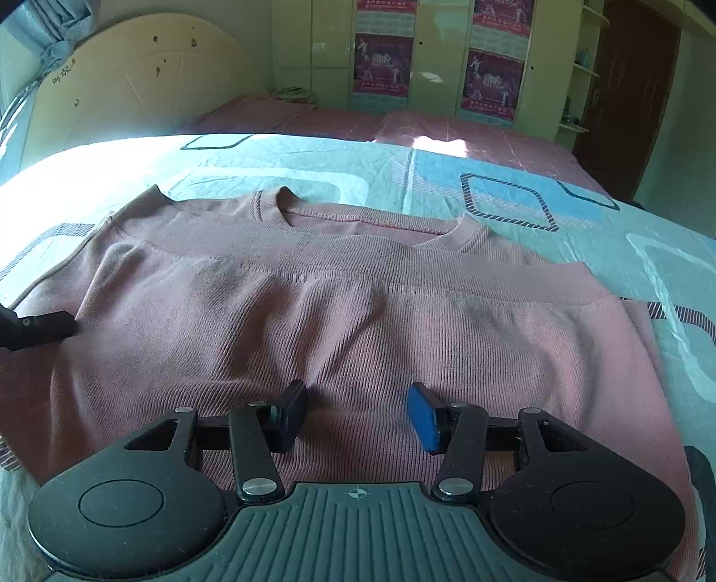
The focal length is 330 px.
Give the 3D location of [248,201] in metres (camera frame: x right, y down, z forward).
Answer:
(-0.104, -0.102, 0.292)

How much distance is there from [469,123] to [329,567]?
1910 millimetres

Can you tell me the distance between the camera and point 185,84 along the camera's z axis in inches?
46.41

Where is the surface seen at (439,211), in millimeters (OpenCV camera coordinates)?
(78, -95, 307)

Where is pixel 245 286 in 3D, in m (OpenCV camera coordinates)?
(-0.067, -0.014, 0.193)

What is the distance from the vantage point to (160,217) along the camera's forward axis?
0.270m

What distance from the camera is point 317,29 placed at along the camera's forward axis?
1.713m

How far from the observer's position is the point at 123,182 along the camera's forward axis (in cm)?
35.9

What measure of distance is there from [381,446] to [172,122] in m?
1.675

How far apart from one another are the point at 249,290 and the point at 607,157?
3359 millimetres

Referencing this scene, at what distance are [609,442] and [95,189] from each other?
62.4 centimetres

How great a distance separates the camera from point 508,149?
1.224 meters

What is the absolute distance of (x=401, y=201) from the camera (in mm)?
315

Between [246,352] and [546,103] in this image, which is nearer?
[246,352]

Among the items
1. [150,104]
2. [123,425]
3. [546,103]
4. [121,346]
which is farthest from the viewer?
[546,103]

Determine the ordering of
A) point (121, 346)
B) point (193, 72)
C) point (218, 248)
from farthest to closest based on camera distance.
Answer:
point (193, 72) → point (218, 248) → point (121, 346)

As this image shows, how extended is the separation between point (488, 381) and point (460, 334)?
31 millimetres

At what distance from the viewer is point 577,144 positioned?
2.191m

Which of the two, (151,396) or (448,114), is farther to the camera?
(448,114)

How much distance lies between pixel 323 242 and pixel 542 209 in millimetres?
266

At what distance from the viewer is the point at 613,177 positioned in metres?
2.275

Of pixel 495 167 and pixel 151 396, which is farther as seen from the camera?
pixel 495 167

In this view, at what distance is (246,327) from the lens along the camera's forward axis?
16.8cm
